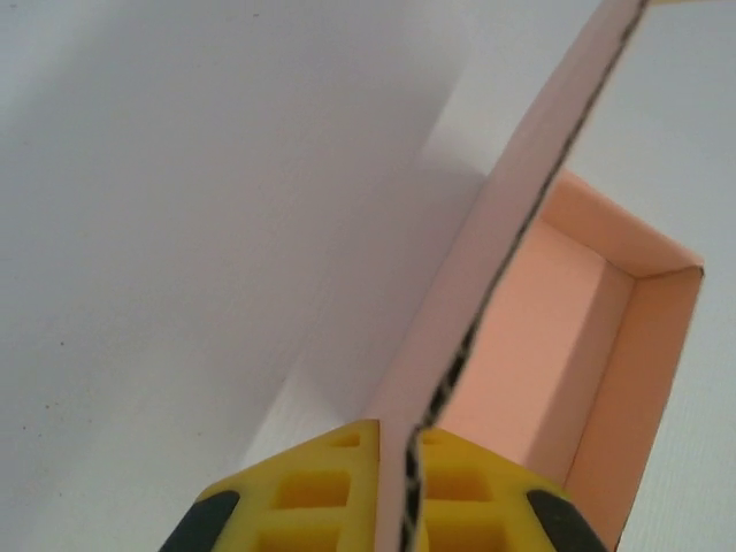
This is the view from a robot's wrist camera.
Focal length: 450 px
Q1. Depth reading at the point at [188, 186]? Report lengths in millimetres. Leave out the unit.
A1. 204

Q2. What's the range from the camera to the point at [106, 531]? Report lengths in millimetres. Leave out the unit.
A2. 168

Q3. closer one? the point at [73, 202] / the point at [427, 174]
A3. point at [73, 202]

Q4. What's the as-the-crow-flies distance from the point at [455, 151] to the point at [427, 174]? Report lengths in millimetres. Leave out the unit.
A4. 23

